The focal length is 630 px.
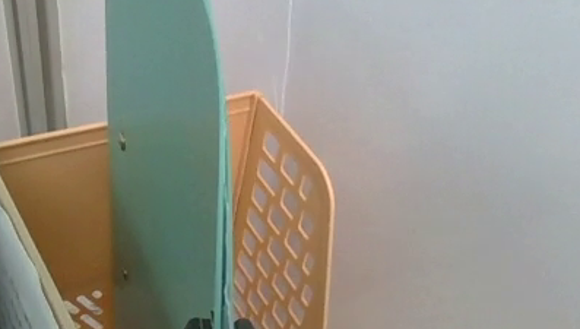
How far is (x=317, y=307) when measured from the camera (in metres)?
0.35

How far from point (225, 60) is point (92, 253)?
0.485 feet

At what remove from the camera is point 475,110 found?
32.4cm

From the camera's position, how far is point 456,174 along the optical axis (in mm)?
347

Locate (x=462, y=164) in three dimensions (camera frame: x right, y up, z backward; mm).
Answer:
(90, -1, -341)

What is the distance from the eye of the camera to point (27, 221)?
333mm

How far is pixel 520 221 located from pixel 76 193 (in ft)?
0.78

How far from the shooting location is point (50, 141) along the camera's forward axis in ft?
1.01

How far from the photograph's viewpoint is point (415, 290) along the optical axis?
40.1 cm

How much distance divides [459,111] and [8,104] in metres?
0.38

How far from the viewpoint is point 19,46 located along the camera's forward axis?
0.50 m

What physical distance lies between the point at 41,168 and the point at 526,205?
0.816 feet

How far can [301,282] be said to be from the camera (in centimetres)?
36.2

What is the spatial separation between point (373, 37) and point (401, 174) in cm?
7.9

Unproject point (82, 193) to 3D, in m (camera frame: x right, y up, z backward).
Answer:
(-0.115, -0.016, -0.341)

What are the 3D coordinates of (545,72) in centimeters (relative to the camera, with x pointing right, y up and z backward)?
(11.3, 4.0, -29.7)

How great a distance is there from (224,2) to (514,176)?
194mm

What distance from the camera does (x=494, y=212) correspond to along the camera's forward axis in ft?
1.12
